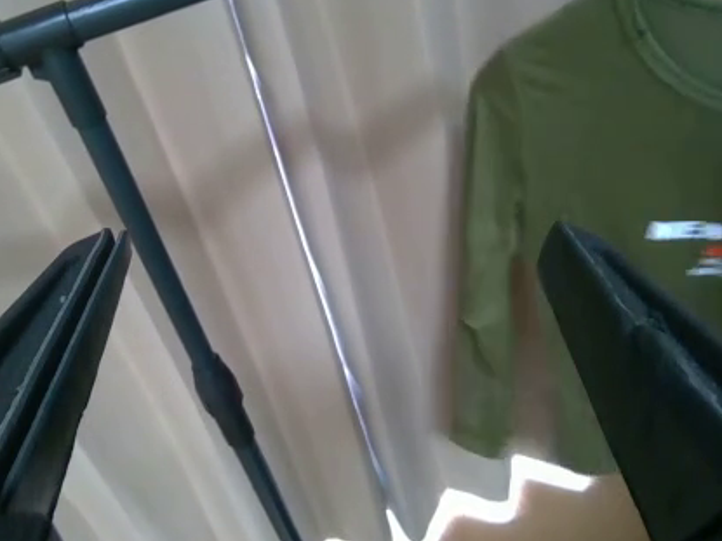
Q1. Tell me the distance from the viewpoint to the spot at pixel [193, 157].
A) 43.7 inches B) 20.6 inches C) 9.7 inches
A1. B

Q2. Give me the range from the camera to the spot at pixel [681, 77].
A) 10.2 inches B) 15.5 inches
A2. B

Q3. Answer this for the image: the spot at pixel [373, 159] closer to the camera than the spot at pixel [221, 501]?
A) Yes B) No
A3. A

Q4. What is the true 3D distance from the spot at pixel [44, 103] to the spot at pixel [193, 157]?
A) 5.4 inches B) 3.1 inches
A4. A

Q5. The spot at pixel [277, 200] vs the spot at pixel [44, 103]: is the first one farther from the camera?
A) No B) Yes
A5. B

